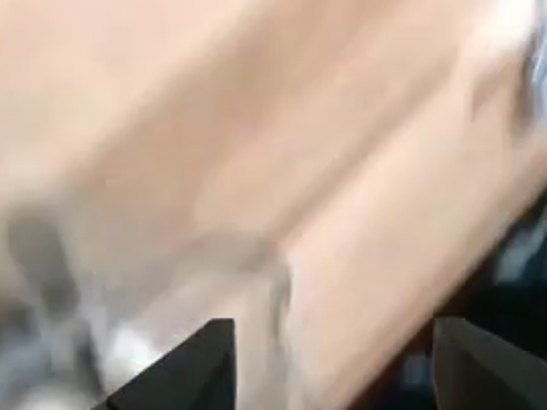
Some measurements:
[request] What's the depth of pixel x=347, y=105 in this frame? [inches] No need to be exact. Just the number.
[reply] 13
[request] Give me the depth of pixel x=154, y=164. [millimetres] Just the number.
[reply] 284
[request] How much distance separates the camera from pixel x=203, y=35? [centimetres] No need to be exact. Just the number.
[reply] 28
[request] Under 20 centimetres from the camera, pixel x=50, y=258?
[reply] no
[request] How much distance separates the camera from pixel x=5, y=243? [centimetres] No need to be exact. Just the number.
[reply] 26
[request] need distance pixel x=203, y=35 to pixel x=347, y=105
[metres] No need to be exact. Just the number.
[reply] 0.09
